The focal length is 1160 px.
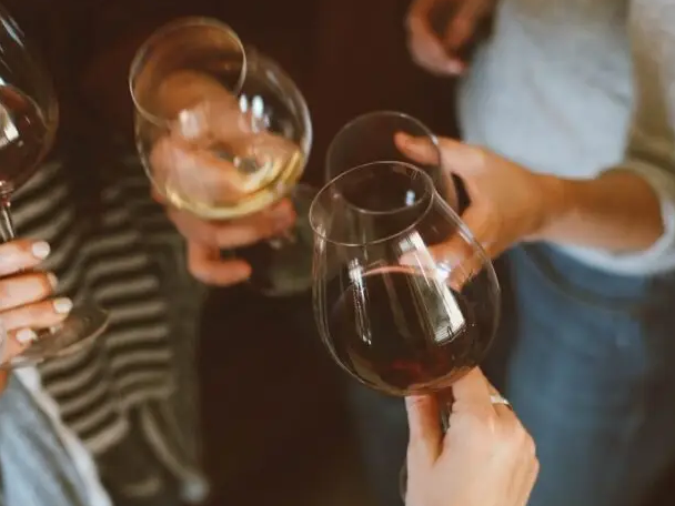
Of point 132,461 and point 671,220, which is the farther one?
point 132,461

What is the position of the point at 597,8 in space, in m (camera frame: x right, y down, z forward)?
(0.18, -0.17, 0.81)

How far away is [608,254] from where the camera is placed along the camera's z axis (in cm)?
86

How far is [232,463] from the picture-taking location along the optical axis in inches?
54.2

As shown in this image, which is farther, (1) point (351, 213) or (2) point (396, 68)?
(2) point (396, 68)

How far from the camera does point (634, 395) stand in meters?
0.97

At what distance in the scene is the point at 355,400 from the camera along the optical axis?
112cm

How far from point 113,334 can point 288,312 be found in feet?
0.63

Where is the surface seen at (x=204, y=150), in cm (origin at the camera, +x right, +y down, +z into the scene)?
(-9, -7, 79)

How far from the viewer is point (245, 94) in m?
0.79

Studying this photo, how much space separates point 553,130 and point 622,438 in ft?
0.95

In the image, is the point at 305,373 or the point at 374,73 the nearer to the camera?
the point at 374,73

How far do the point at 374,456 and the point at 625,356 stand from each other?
0.35 meters

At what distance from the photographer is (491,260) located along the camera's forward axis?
65 centimetres

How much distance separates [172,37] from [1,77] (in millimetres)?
143

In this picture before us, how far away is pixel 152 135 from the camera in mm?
764

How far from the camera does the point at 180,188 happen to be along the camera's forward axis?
0.79 metres

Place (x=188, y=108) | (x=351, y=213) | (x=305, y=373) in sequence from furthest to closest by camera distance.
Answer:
(x=305, y=373) → (x=188, y=108) → (x=351, y=213)

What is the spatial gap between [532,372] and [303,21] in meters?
0.41

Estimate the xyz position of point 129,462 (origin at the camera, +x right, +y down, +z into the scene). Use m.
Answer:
(-0.19, 0.19, 1.08)

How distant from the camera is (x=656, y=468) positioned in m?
1.05

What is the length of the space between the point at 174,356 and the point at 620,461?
415 mm

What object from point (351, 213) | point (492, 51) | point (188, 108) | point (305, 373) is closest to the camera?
point (351, 213)
